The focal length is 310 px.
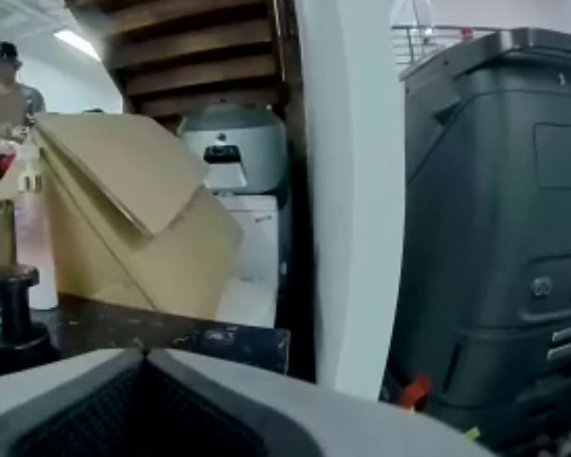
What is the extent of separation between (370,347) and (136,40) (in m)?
2.186

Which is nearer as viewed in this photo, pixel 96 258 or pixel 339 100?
pixel 96 258

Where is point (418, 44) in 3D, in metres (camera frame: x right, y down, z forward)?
(2.252, -2.720, 4.693)

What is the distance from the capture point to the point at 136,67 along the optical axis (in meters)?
1.885

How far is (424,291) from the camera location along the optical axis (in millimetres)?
777

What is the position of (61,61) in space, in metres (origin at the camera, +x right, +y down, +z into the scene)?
(-2.311, -1.879, 2.523)

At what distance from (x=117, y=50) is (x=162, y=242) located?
2033 mm

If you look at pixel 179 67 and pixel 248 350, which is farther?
pixel 179 67

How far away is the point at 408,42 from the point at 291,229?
16.200ft

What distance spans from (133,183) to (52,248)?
165mm

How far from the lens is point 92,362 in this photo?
0.280 feet

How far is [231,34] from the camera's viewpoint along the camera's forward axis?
1.758m

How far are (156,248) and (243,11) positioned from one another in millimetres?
1751

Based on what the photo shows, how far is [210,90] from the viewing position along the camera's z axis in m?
2.172

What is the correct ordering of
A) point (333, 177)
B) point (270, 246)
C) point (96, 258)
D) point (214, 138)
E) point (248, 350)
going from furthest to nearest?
point (214, 138) > point (270, 246) > point (333, 177) > point (96, 258) > point (248, 350)

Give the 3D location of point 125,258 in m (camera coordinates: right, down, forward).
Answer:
(-0.228, 0.049, 0.418)

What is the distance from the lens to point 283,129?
4.877 ft

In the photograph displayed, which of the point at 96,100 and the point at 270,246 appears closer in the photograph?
the point at 270,246

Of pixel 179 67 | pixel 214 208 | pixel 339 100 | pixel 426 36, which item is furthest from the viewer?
pixel 426 36

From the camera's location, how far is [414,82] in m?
0.782

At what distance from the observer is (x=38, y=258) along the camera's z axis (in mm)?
363

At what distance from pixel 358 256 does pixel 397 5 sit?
5685 mm

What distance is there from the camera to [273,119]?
142.8 centimetres
